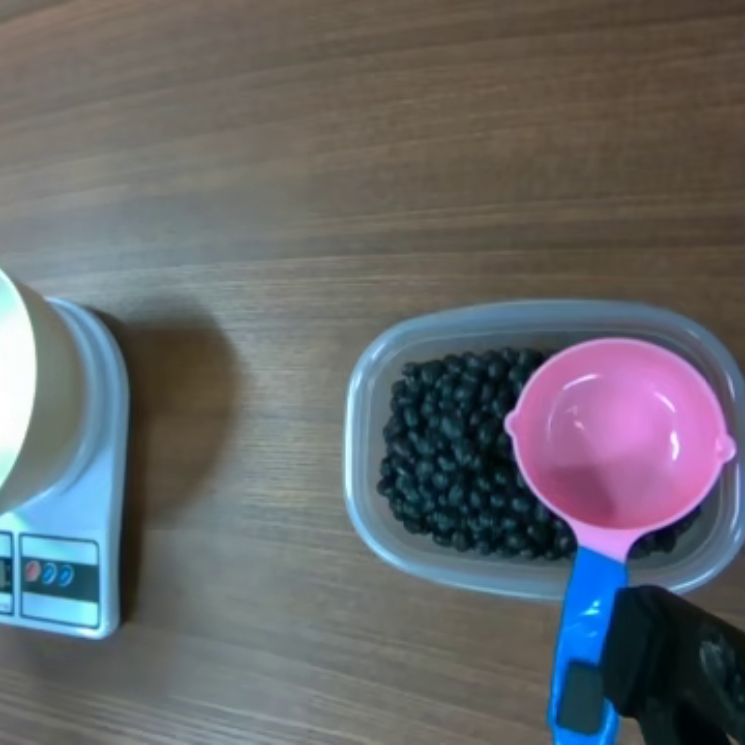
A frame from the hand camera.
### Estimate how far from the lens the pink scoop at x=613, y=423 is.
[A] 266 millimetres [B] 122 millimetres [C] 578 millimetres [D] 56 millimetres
[A]

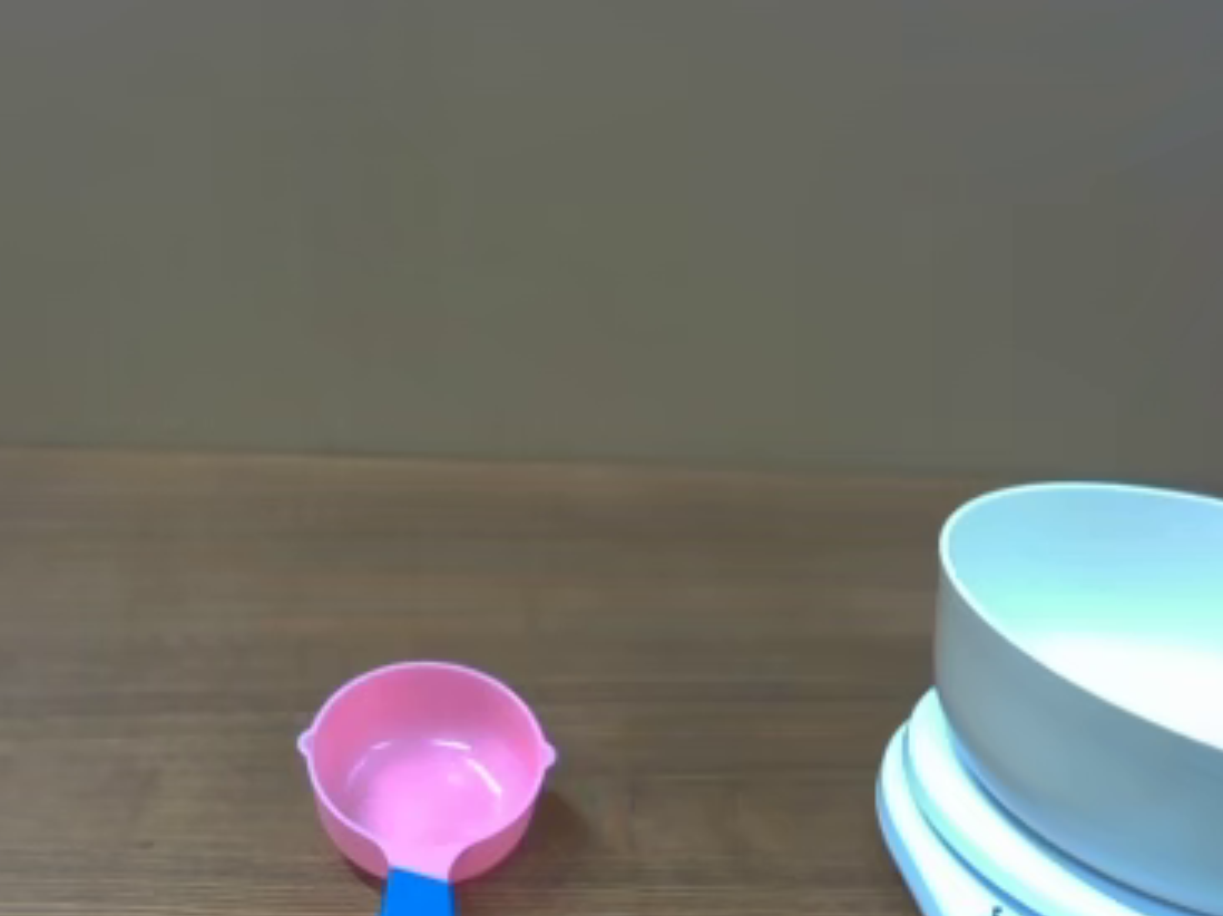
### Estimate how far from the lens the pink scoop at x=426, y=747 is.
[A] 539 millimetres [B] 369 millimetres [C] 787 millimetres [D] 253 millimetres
[B]

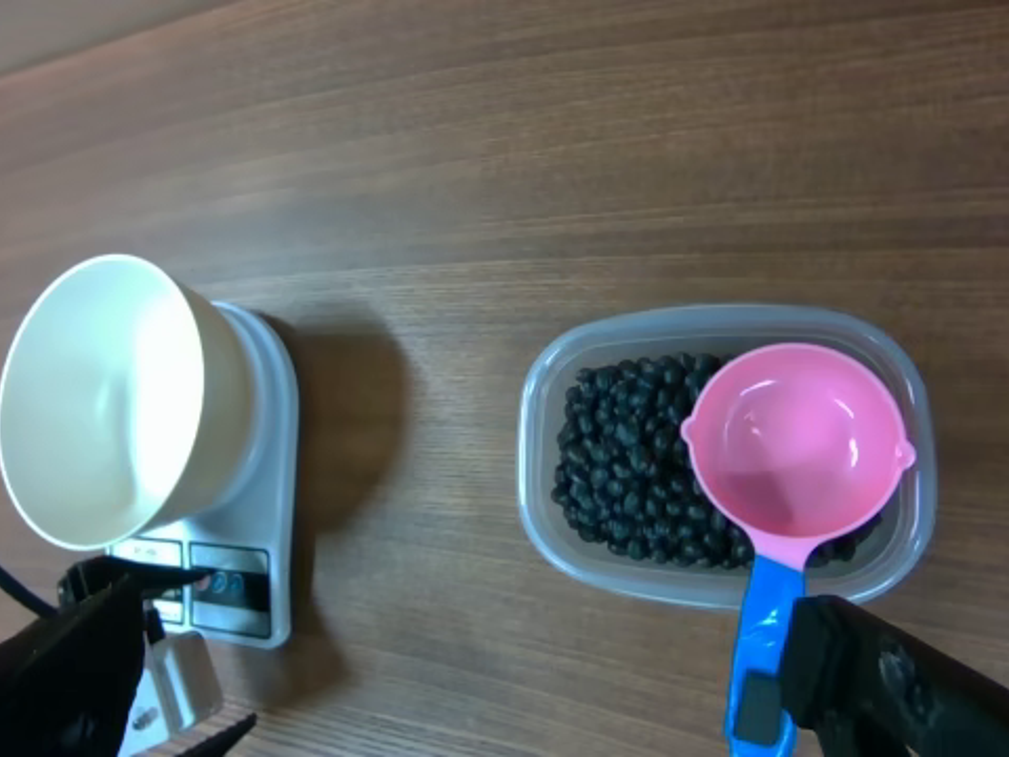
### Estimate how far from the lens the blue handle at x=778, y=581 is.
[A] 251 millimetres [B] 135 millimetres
[A]

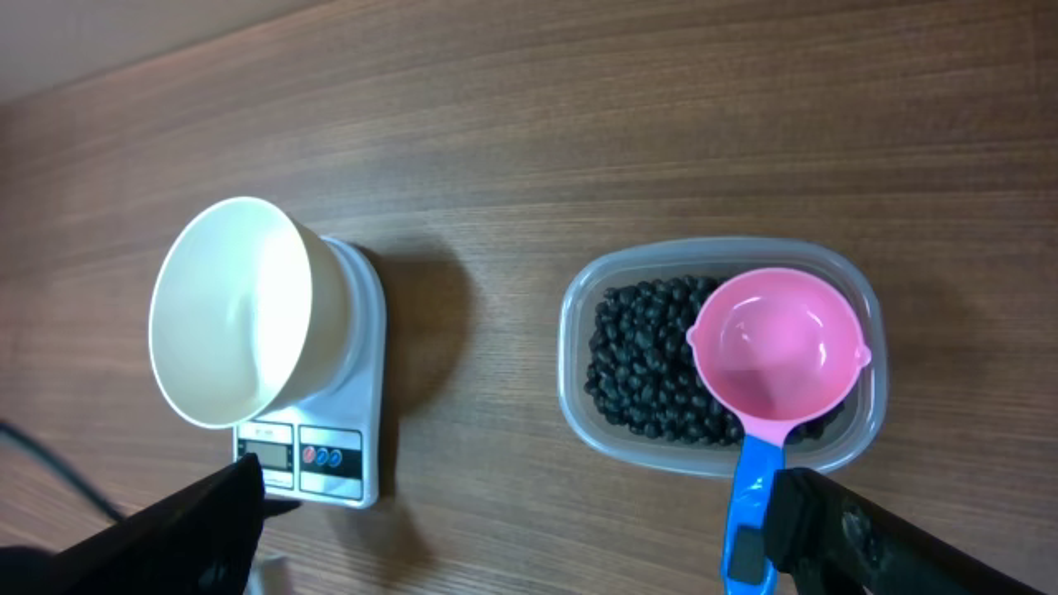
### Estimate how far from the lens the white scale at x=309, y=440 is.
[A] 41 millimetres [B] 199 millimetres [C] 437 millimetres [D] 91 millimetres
[C]

